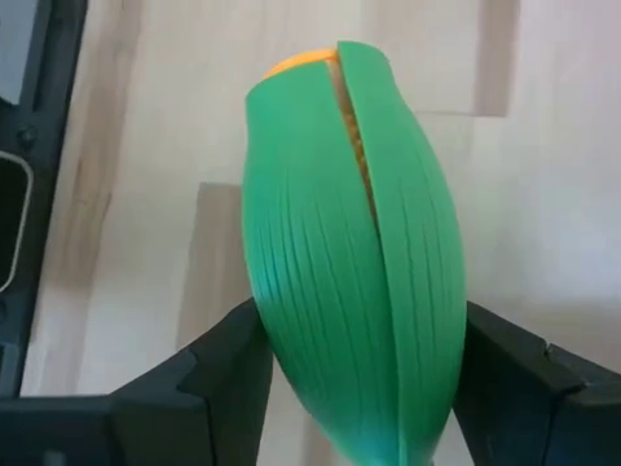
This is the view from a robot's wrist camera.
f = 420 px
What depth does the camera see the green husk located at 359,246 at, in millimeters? Somewhere near 74 millimeters.
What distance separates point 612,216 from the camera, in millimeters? Looks like 105 millimeters.
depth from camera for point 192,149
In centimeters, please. The depth is 13.4 centimeters.
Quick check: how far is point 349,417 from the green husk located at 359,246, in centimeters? ~3.4 centimeters
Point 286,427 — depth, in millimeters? It's about 119 millimeters away.
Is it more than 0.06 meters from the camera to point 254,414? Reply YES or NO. YES
